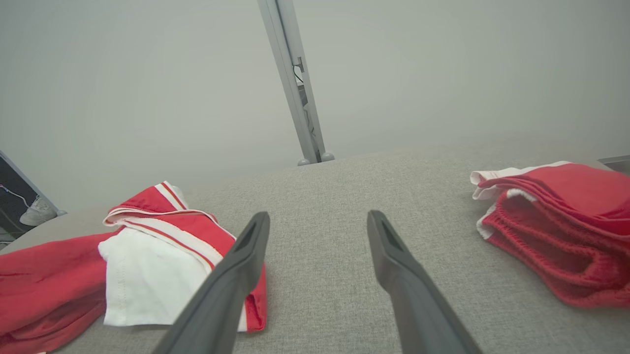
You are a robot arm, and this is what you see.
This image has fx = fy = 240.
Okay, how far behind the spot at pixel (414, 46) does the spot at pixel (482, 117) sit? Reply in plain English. Something like 8.7cm.
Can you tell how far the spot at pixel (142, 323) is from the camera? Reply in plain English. Close to 19.7cm.
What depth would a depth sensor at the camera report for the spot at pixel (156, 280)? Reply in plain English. Maybe 19.8cm.
